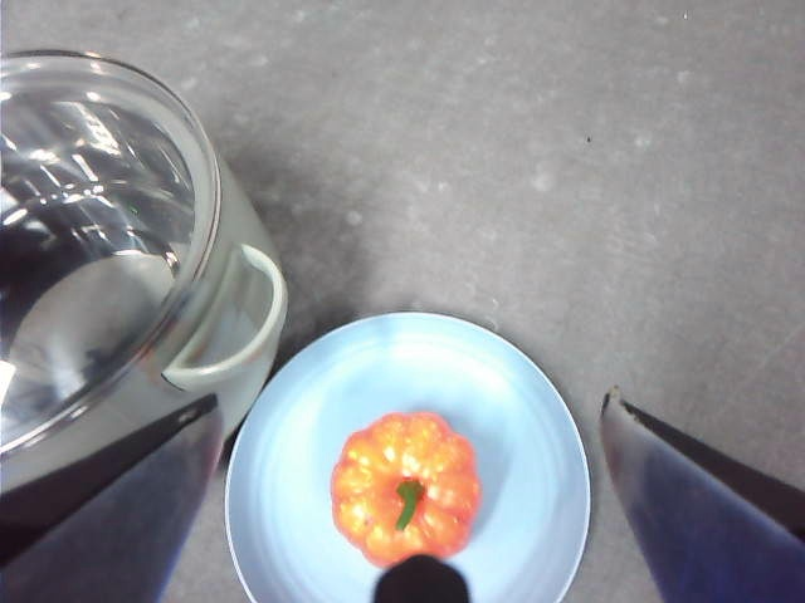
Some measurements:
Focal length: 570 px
How wide do my fingers need to spread to hold the orange pumpkin located at 406,486? A rough figure will do. Write numbers in words. Answer: Seventy-four millimetres
Estimate the real-world distance between the blue plate located at 406,363 and the orange pumpkin located at 406,486. A rough figure will do. Write numbers in words. Answer: One hundred two millimetres
